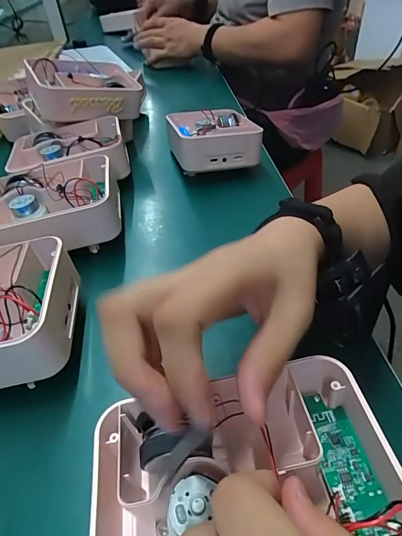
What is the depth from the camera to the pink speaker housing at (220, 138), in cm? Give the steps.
Edges: (168, 142), (262, 142)
Physical span across the view ~ 12.1 cm
Span in the image = 262 - 168 = 94 px
Focal length ~ 360 px
Depth = focal length * physical span / span in the image = 360 * 12.1 / 94 = 46.3 cm
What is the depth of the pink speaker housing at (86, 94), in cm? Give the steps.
Edges: (27, 90), (143, 90)
Physical span across the view ~ 15.3 cm
Span in the image = 143 - 27 = 116 px
Depth = focal length * physical span / span in the image = 360 * 15.3 / 116 = 47.5 cm
